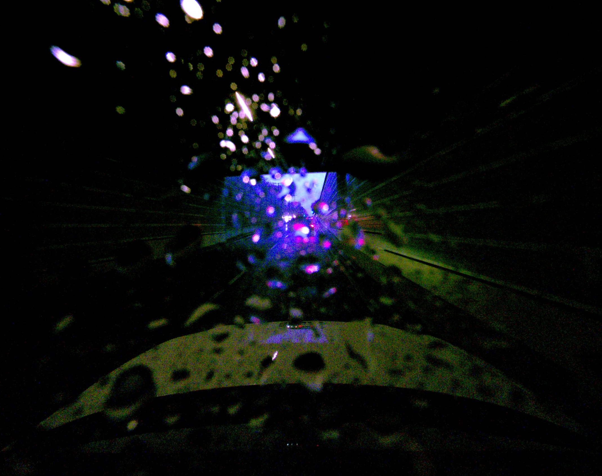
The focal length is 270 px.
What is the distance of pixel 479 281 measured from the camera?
156 inches

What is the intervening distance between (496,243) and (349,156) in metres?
12.4

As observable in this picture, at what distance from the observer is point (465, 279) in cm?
433

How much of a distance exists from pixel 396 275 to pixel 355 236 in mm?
6821

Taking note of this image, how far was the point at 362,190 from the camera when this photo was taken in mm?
11633

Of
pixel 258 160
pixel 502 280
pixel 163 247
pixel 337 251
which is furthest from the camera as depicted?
pixel 258 160

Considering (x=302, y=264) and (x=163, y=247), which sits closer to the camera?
(x=302, y=264)

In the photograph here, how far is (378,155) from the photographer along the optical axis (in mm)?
8916

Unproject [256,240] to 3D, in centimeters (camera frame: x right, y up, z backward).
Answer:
(-325, -18, -2011)

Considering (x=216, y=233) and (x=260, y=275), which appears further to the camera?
(x=216, y=233)

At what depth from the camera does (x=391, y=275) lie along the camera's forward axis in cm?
733

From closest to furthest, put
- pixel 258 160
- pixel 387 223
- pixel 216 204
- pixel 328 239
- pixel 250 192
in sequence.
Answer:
1. pixel 387 223
2. pixel 258 160
3. pixel 216 204
4. pixel 328 239
5. pixel 250 192

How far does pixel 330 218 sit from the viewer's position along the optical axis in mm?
26894

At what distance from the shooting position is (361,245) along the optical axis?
40.9ft

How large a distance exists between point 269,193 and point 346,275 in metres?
35.8

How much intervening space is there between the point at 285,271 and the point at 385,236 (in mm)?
3289

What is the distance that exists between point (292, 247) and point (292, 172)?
19.8 ft

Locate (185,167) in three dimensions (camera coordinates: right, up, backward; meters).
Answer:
(-5.75, 3.48, -13.25)

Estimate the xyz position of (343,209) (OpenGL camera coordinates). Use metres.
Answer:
(2.73, 1.80, -17.19)

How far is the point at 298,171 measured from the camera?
18.6 metres

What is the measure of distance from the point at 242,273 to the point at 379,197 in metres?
5.03

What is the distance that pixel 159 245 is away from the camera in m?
11.0

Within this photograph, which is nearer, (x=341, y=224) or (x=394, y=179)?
(x=394, y=179)
